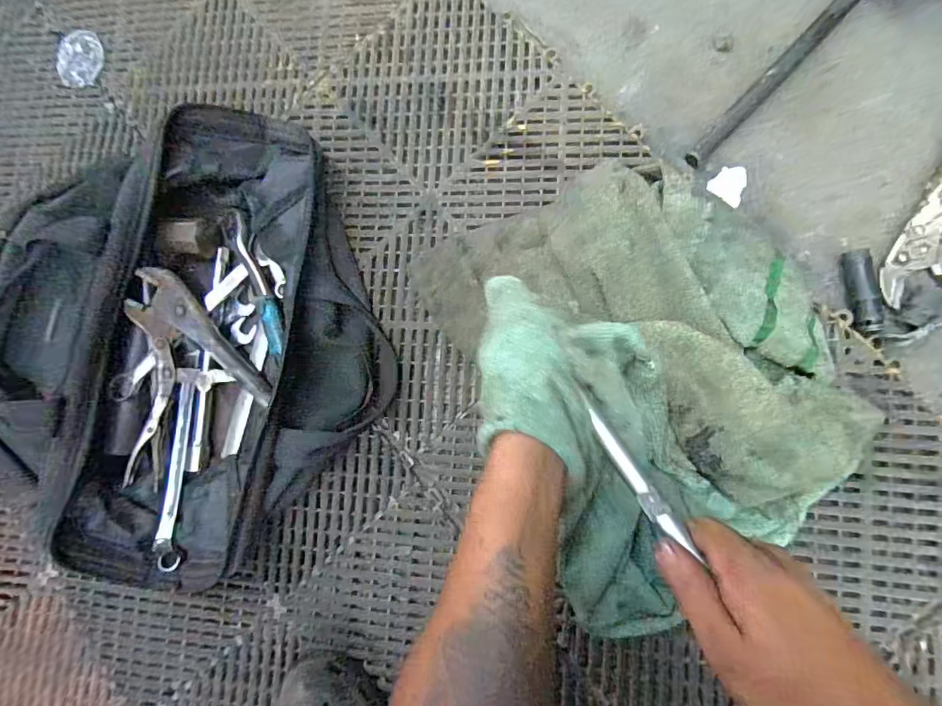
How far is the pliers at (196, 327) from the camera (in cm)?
51.0
